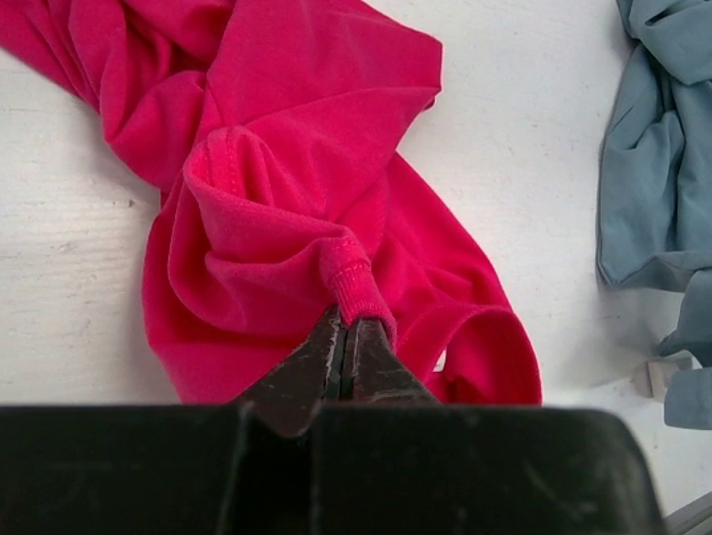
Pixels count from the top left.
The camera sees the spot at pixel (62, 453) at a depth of 3cm.
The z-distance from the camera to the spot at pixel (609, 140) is 40cm.
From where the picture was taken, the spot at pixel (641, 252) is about 39cm away.
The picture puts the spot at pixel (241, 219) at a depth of 17cm.
